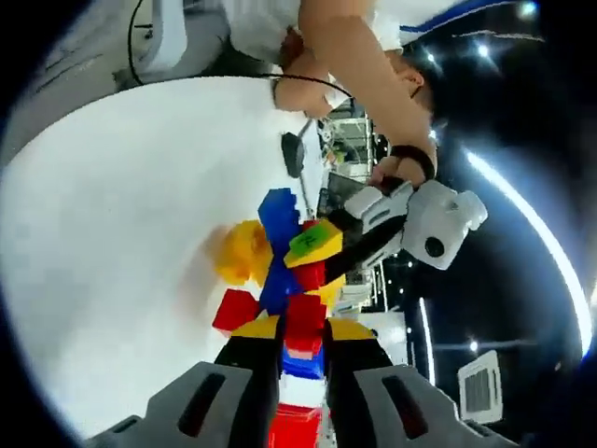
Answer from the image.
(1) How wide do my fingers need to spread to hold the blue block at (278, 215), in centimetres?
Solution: Best guess: 2.8cm.
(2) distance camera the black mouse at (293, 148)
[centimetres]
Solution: About 37.3cm.
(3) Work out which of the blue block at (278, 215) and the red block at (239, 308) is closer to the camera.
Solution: The red block is in front.
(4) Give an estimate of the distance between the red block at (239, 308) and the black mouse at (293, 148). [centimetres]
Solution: Looks like 33.0cm.
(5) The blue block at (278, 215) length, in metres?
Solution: 0.052m end to end.
